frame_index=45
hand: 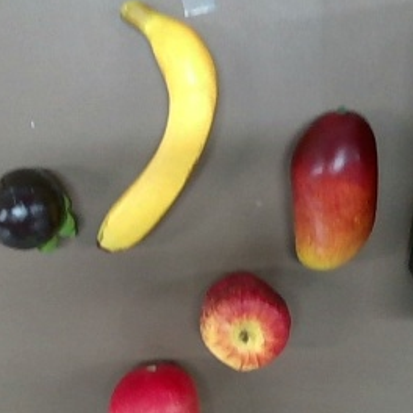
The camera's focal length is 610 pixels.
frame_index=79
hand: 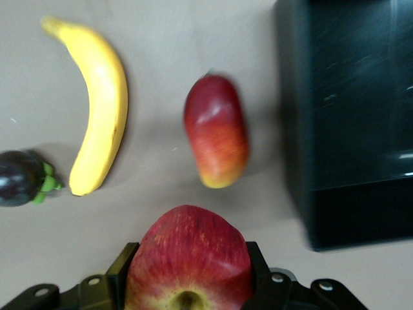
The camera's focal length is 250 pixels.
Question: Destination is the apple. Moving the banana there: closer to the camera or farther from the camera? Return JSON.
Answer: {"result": "closer"}

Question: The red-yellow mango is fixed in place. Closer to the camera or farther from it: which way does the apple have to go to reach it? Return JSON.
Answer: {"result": "farther"}

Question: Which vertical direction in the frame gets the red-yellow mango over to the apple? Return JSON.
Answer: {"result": "down"}

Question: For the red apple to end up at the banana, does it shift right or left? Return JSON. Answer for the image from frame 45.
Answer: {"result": "left"}

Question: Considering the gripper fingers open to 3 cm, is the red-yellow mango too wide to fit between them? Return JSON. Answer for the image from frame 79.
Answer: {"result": true}

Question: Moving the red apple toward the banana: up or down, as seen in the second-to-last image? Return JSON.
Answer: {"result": "up"}

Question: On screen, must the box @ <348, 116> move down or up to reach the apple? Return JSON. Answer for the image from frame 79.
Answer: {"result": "down"}

